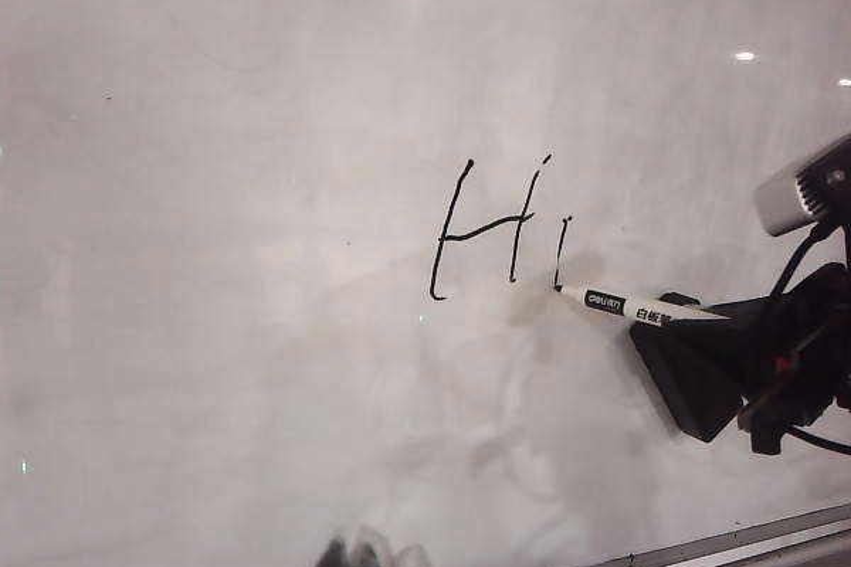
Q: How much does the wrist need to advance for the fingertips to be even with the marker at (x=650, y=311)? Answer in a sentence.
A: The along-axis distance from the fingertips to the marker at (x=650, y=311) works out to 269 mm.
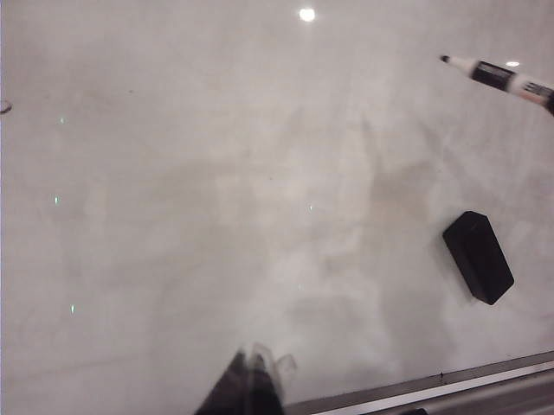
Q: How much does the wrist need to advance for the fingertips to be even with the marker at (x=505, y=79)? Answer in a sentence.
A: The along-axis distance from the fingertips to the marker at (x=505, y=79) works out to 225 mm.
